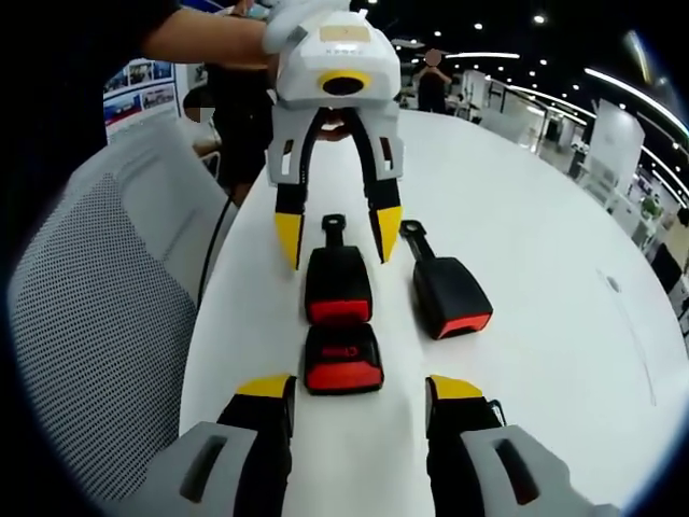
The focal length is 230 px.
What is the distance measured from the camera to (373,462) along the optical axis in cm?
10.5

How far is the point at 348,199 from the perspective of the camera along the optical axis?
318 millimetres

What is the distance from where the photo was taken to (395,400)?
13.7 cm

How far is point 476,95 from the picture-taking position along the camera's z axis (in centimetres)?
358.2

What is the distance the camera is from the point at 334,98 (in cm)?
11.8

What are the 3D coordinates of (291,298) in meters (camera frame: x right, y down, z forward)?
(-0.054, 0.028, 0.197)

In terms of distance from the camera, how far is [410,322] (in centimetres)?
18.1

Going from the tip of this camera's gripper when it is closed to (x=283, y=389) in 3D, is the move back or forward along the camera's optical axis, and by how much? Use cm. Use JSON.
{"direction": "back", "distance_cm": 4.0}

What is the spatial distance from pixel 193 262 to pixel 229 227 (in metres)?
0.077

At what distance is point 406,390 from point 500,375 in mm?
81

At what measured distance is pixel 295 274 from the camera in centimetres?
21.8

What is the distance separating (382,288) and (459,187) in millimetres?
280

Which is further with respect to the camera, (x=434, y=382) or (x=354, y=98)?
(x=354, y=98)

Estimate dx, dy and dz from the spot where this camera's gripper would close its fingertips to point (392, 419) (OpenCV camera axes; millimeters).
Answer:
(23, 40, 1)

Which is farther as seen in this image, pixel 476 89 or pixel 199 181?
pixel 476 89

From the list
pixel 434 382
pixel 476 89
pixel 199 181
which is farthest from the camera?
pixel 476 89

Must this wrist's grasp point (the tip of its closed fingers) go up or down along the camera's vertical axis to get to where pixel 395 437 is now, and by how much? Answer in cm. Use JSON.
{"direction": "down", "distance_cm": 4.9}

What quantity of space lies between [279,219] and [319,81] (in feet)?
0.337

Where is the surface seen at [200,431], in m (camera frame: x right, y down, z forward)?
(-0.050, 0.054, 0.048)

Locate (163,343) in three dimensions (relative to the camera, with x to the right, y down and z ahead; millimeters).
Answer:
(-196, 79, 168)

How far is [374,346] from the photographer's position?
0.141 m

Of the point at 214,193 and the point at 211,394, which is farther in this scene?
the point at 214,193

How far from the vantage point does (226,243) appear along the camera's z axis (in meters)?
0.253

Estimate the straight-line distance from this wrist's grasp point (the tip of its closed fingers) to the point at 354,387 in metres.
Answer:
0.012

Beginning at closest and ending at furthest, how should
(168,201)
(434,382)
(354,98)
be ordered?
(434,382)
(354,98)
(168,201)

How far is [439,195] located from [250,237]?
0.287m

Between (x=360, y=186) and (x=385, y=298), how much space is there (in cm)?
21.7
